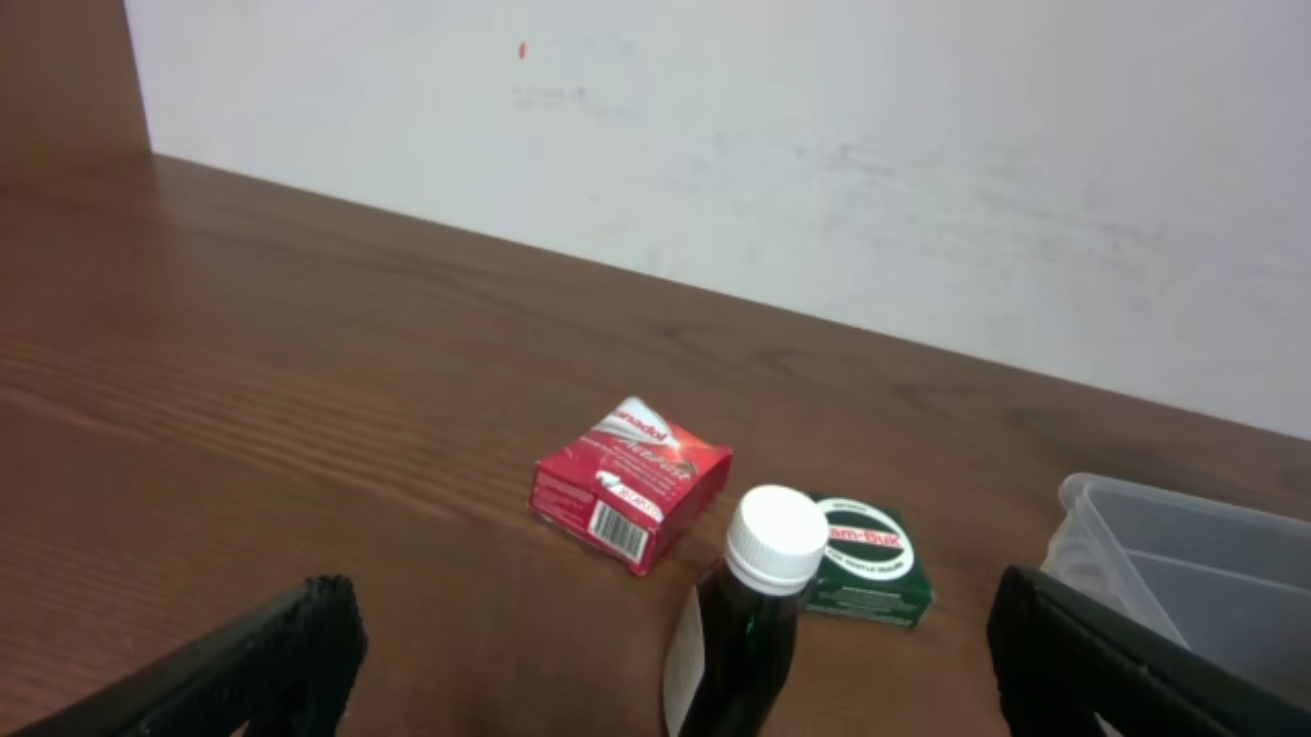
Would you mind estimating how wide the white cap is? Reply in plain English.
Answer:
Close to 28 mm.
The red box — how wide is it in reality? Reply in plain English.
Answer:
That'd be about 73 mm.
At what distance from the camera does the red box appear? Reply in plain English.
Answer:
Approximately 318 mm.
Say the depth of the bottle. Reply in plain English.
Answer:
214 mm or so.
